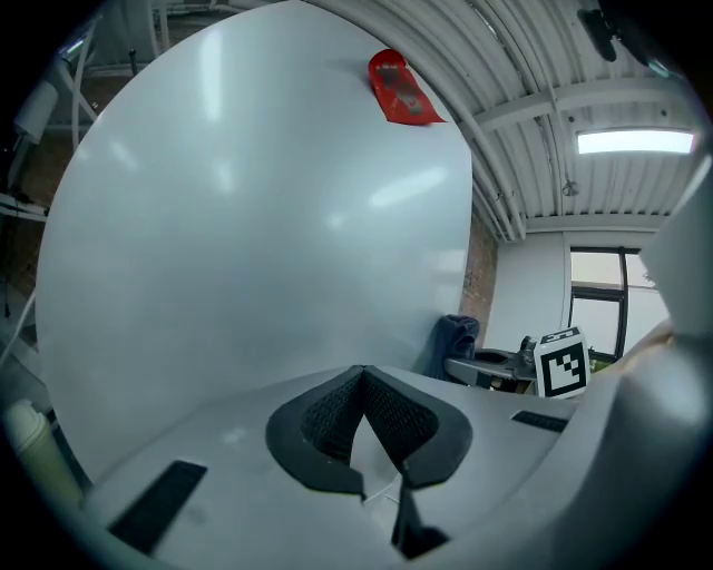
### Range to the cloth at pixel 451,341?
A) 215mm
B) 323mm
A) 215mm

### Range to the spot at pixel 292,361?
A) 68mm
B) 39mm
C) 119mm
C) 119mm

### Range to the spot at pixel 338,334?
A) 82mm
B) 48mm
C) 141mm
C) 141mm

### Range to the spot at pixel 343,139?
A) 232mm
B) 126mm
B) 126mm

